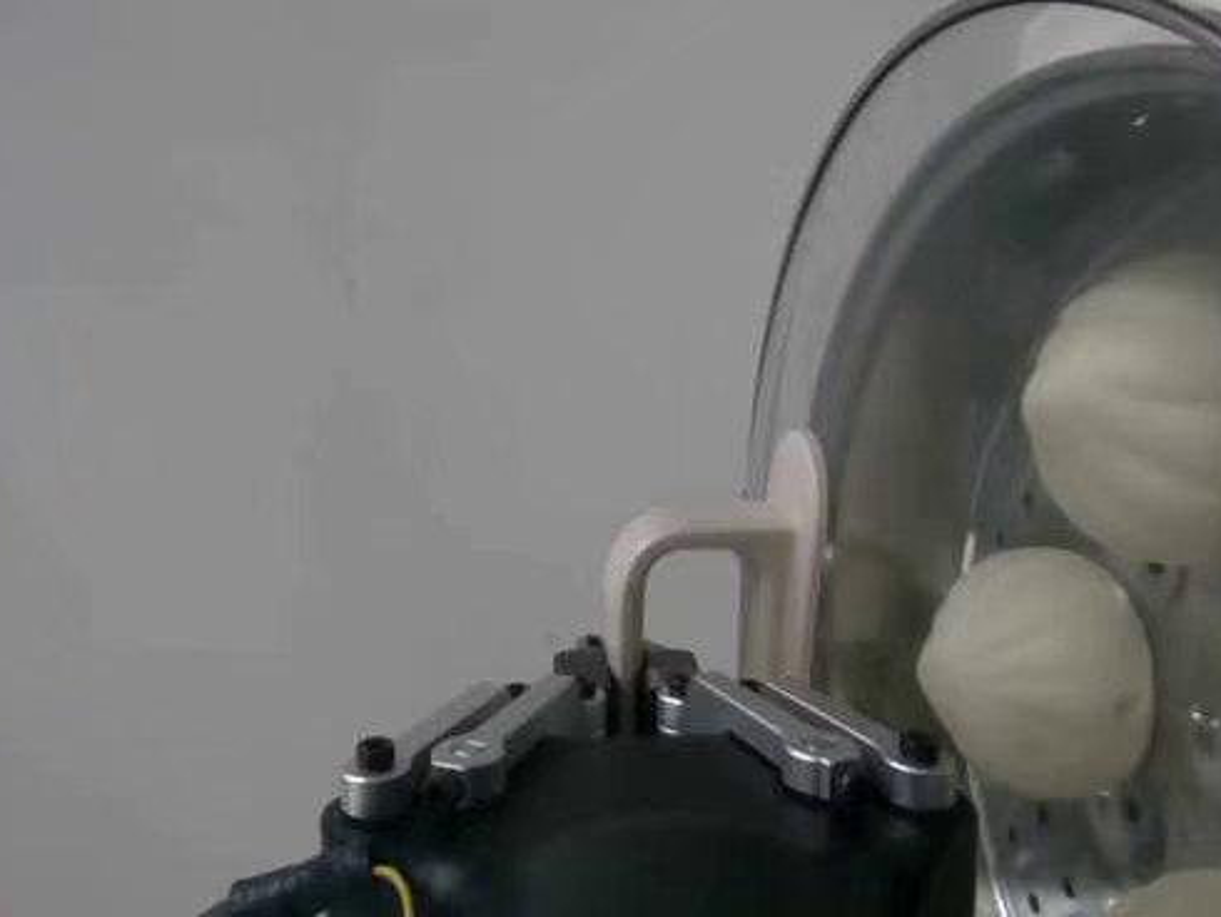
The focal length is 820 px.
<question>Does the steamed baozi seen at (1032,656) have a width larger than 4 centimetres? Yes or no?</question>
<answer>Yes</answer>
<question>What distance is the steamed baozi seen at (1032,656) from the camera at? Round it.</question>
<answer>23 centimetres</answer>
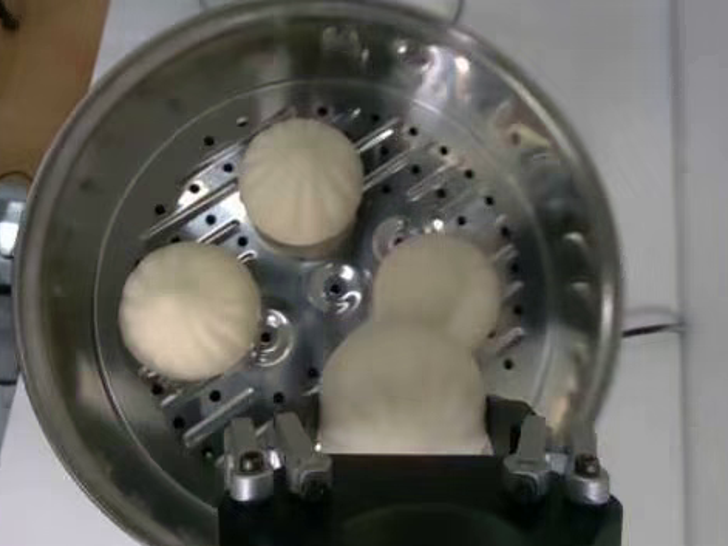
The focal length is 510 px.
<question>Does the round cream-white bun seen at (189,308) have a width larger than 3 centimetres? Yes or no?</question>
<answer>Yes</answer>
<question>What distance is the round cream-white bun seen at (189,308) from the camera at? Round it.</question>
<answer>26 centimetres</answer>
